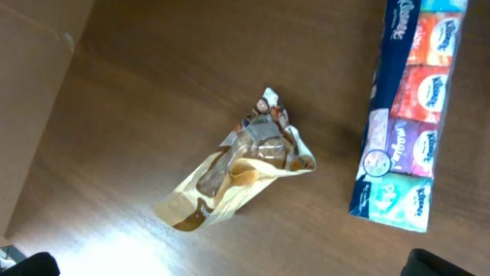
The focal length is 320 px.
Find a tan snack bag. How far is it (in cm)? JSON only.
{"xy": [262, 154], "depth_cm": 36.5}
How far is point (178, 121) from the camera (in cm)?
46.6
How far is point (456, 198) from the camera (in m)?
0.34
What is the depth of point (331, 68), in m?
0.39
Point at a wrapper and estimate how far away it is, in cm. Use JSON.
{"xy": [426, 6], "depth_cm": 30.6}
